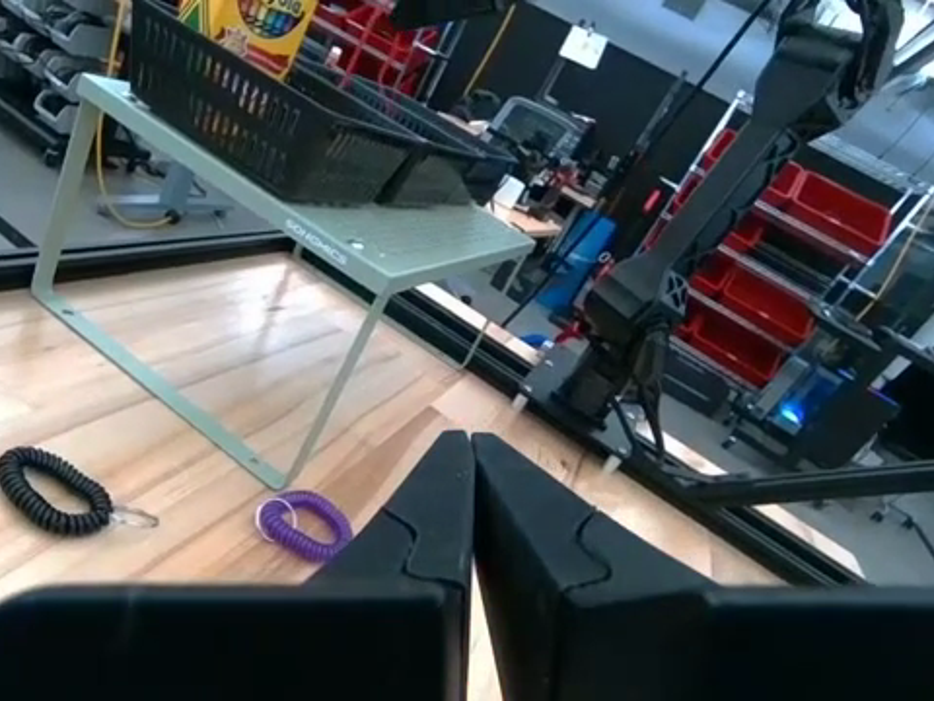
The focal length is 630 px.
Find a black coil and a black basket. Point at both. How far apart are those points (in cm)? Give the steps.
Black coil: pixel (22, 458), depth ≈ 30.3 cm
Black basket: pixel (306, 139), depth ≈ 31.1 cm
Difference in the image plane ≈ 20.8 cm
Depth difference = 31.1 - 30.3 = 0.8 cm
Total distance = √(difference in the image plane² + depth difference²) = √(20.8² + 0.8²) = 20.8 cm
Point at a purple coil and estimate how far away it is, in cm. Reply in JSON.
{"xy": [302, 542], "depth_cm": 34.2}
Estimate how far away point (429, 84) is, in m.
4.64
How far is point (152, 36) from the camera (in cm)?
33.7
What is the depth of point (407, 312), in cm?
68.0
